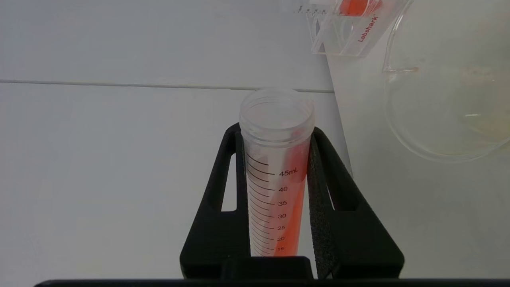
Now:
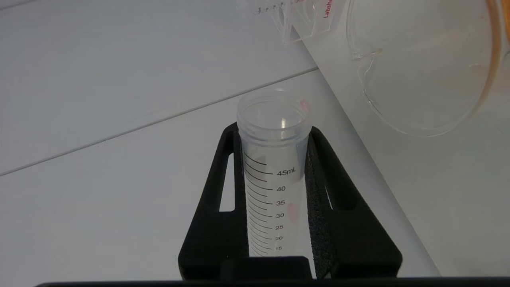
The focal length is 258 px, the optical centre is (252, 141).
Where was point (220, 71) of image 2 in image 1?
[239, 61]
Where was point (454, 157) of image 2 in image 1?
[442, 216]
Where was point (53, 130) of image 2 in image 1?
[52, 59]
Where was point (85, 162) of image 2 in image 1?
[73, 101]
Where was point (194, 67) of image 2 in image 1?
[215, 48]
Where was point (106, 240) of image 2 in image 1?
[65, 185]
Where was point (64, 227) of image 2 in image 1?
[26, 157]
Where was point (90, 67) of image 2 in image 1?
[113, 12]
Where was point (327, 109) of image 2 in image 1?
[330, 133]
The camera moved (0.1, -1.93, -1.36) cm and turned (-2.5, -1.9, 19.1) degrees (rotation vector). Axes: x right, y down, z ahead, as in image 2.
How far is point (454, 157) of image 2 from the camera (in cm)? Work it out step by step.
In image 1: (442, 216)
Lens distortion: small
With the camera's turn undone = (442, 216) rotated by (2.5, 1.9, -19.1) degrees = (467, 137)
Disparity in y = 137 - 157 = -20 px
Pixels from centre = 137 - 141 = -4 px
Depth = (focal length * move down - pixels from centre * move ahead) / disparity = (258 * (-1.93) - (-4) * (-1.36)) / (-20) = (-497.94 - 5.44) / (-20) = -503.38 / (-20) = 25.2 cm
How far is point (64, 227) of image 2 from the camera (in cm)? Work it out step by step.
In image 1: (26, 157)
Lens distortion: small
With the camera's turn undone = (26, 157) rotated by (2.5, 1.9, -19.1) degrees = (57, 215)
Disparity in y = 215 - 227 = -12 px
Pixels from centre = 215 - 141 = 74 px
Depth = (focal length * move down - pixels from centre * move ahead) / disparity = (258 * (-1.93) - 74 * (-1.36)) / (-12) = (-497.94 - (-100.64)) / (-12) = -397.3 / (-12) = 33.1 cm
